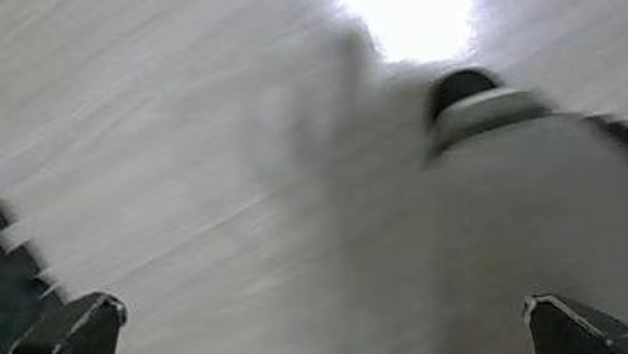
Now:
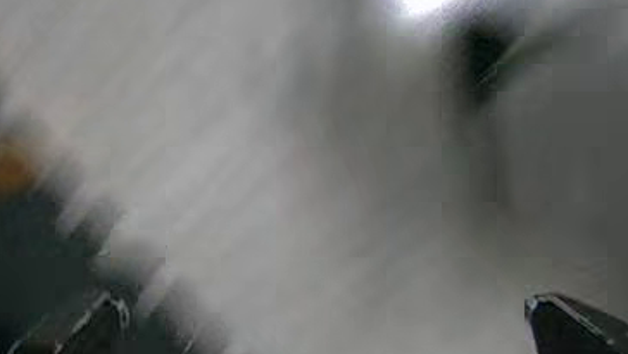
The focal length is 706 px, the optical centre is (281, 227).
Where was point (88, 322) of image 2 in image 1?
on the gripper
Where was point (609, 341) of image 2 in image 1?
on the gripper
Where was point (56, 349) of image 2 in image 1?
on the gripper
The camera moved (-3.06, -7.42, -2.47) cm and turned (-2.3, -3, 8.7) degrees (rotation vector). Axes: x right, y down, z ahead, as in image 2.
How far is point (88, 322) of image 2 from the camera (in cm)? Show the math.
Match in image 1: it moves with the camera, so can't triangulate
Depth by eye ~ 9.8 cm
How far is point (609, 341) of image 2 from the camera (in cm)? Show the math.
Match in image 1: it moves with the camera, so can't triangulate
Depth by eye ~ 9.0 cm
